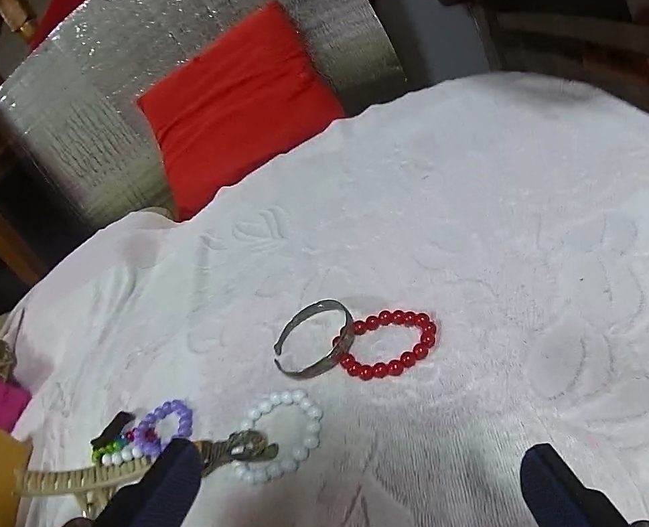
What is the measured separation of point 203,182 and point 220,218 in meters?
0.263

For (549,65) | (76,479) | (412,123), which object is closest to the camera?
(76,479)

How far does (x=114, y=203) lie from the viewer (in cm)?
110.3

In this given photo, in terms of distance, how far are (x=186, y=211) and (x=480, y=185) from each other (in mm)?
672

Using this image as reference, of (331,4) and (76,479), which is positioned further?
(331,4)

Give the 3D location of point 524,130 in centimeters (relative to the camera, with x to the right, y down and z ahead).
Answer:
(20.0, -14.5, 37.5)

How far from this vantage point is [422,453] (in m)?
0.187

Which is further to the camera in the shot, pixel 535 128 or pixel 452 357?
pixel 535 128

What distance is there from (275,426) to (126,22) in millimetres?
1019

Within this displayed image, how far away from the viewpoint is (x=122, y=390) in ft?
1.232

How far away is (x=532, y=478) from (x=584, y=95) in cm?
46.6

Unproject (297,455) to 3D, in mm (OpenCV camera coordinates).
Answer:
(-17, 110, 219)

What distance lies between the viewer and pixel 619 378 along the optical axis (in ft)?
0.528

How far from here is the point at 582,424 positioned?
15.5cm

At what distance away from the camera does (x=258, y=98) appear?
2.651 ft

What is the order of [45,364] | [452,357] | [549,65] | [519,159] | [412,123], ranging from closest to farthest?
1. [452,357]
2. [519,159]
3. [412,123]
4. [45,364]
5. [549,65]

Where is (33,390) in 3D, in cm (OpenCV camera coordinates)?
(-58.2, 22.1, 63.5)

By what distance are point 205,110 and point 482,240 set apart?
0.750 m

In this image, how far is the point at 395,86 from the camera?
97.2cm

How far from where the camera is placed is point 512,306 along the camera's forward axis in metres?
0.229

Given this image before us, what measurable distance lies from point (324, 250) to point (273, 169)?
0.330 metres

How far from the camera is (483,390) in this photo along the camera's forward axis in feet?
0.649

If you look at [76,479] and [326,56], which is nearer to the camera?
[76,479]
